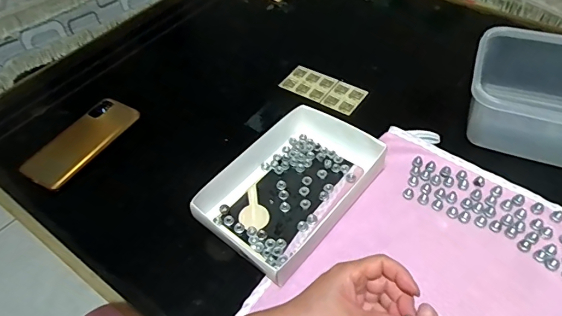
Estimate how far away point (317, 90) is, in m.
0.650
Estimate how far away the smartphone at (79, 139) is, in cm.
58.5
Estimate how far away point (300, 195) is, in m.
0.491
